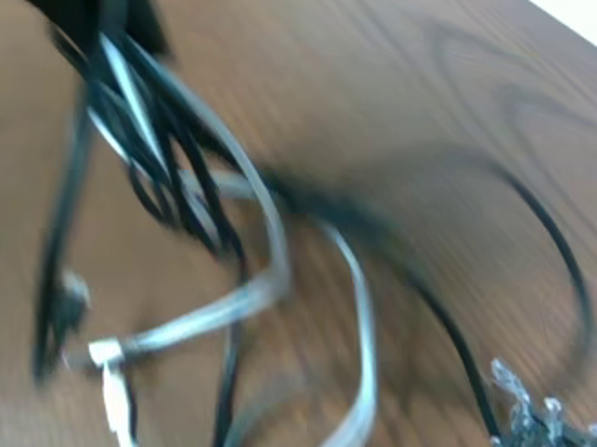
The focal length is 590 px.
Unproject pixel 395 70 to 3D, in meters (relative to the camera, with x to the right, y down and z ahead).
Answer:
(0.067, -0.110, 0.455)

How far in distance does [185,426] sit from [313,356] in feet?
0.231

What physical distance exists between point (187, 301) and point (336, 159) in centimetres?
14.1

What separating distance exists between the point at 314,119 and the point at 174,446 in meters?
0.238

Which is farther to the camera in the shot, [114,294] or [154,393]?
[114,294]

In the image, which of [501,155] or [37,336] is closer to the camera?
[37,336]

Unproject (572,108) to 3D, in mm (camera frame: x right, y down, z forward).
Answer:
(181, -76, 446)

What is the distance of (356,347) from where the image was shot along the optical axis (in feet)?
0.973

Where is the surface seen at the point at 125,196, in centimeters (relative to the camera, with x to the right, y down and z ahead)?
(-10.3, -1.6, 34.1)

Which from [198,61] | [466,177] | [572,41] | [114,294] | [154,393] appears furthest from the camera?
[572,41]

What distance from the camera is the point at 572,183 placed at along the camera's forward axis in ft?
1.299

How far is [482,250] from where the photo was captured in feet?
1.145

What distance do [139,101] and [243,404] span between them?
155 mm

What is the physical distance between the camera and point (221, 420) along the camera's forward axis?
26.0 centimetres

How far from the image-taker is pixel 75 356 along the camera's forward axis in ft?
0.882

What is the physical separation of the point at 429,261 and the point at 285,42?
0.218 meters

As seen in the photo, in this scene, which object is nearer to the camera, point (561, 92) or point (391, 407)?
point (391, 407)

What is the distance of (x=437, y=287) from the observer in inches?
12.91

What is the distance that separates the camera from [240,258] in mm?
323

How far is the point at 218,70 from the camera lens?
1.424 ft

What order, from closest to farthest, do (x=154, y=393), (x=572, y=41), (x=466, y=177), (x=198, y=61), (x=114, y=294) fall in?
(x=154, y=393) < (x=114, y=294) < (x=466, y=177) < (x=198, y=61) < (x=572, y=41)

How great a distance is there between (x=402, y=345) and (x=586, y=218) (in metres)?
0.150

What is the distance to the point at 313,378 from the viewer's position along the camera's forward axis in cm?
28.1
